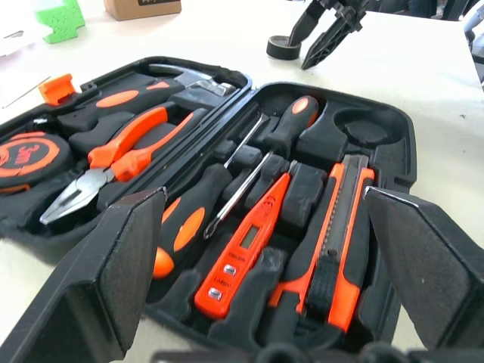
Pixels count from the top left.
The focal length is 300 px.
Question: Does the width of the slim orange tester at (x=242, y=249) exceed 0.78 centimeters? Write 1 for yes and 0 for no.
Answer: 1

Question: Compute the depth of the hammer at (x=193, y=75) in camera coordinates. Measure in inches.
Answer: about 13 inches

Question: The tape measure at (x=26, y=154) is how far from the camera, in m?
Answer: about 0.21 meters

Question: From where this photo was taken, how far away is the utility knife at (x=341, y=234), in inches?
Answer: about 7 inches

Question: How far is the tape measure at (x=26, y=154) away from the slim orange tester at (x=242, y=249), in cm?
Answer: about 17 centimeters

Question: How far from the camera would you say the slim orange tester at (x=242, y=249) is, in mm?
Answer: about 162 millimeters

